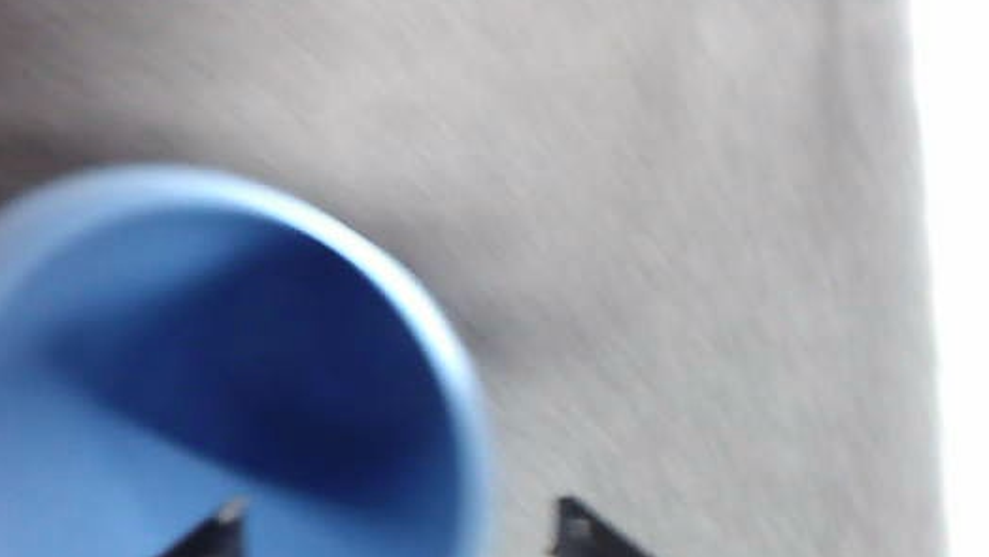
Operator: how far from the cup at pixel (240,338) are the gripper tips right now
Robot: about 4.5 inches
